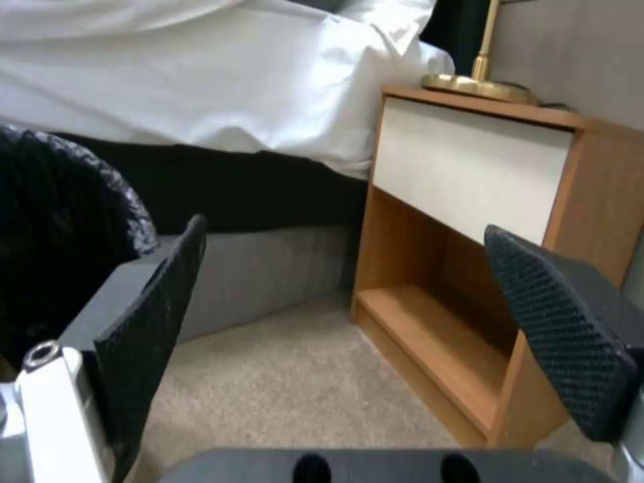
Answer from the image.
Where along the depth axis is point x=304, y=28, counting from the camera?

approx. 574 millimeters

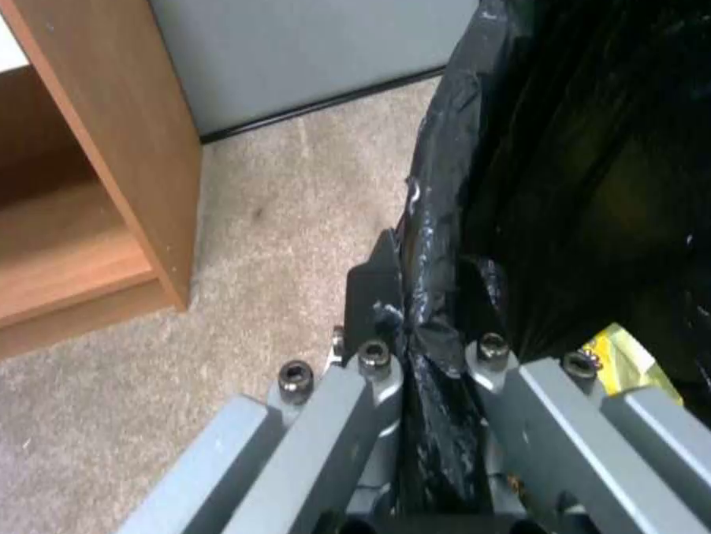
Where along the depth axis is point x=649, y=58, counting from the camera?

approx. 159 millimeters

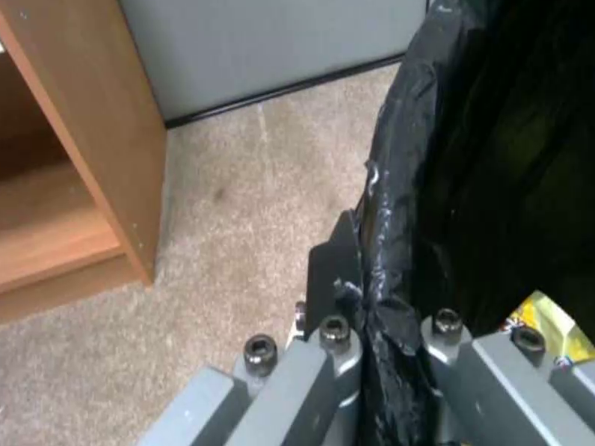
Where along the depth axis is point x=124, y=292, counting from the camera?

approx. 519 millimeters

